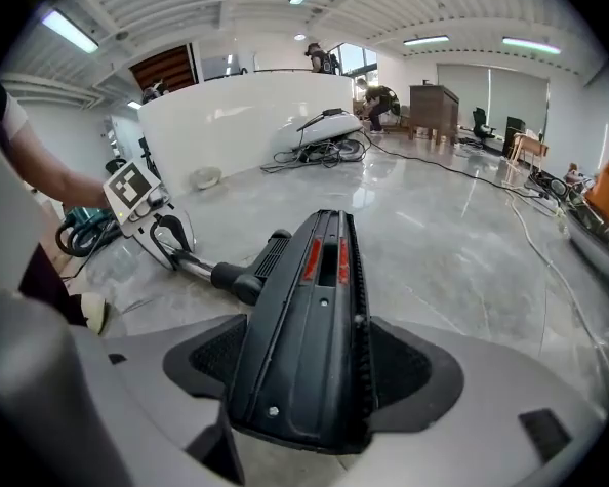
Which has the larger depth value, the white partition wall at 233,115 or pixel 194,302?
The white partition wall at 233,115.
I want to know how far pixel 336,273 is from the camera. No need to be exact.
11 cm.
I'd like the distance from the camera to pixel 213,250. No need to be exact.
30 cm.
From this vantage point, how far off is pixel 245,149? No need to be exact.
82 cm.
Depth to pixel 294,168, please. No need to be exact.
73 cm.
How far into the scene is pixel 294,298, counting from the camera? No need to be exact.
10 cm.
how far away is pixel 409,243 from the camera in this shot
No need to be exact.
24 cm.
